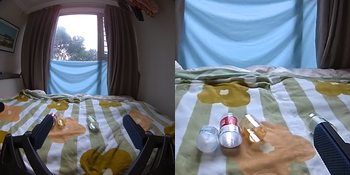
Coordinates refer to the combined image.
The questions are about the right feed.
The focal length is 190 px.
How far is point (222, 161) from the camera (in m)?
0.455
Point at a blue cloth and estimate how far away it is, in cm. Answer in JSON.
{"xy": [247, 27], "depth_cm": 139.5}
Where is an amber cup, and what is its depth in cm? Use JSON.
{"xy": [253, 132], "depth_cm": 58.6}
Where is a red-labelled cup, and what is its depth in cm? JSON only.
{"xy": [230, 133], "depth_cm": 51.2}
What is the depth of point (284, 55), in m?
1.446
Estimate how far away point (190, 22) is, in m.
1.380
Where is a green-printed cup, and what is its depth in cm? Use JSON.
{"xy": [315, 118], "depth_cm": 54.8}
